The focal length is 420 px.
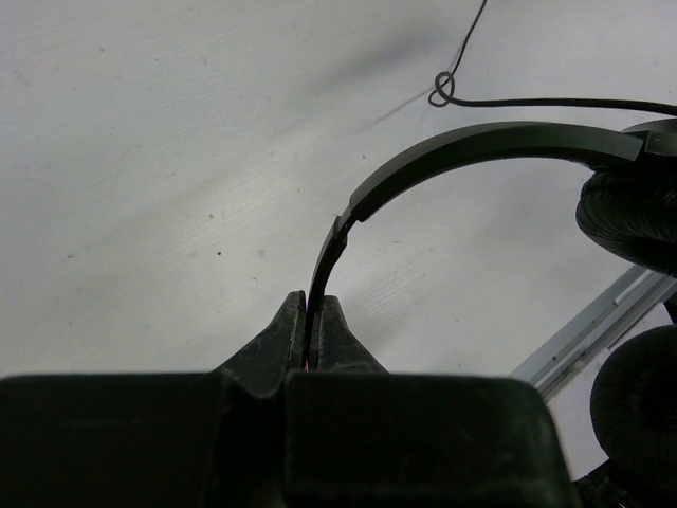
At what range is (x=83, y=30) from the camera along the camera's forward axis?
11.27 inches

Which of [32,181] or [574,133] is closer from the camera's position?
[574,133]

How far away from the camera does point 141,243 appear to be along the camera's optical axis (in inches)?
11.24

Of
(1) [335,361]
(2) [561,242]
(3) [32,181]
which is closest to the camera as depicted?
(1) [335,361]

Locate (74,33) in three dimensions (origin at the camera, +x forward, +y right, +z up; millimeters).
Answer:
(284, -177, 156)

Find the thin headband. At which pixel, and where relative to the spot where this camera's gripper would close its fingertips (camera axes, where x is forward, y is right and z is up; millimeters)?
[476, 143], offset (-43, 43, 46)

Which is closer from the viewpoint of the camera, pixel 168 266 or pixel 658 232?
pixel 658 232

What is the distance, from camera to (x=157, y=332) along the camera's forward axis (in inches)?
11.15

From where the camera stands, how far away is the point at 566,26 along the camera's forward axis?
42.9cm

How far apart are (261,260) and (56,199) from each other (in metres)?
0.142

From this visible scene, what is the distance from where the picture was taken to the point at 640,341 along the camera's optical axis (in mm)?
166

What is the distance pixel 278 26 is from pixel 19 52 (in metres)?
0.182

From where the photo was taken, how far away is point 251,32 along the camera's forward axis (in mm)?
324

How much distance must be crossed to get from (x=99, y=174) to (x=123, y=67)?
0.080m

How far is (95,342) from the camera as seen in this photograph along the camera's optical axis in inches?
10.69

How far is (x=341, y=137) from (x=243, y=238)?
0.380 feet

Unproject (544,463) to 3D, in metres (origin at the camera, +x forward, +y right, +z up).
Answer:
(0.030, 0.016, -0.015)

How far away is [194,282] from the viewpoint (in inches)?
11.57
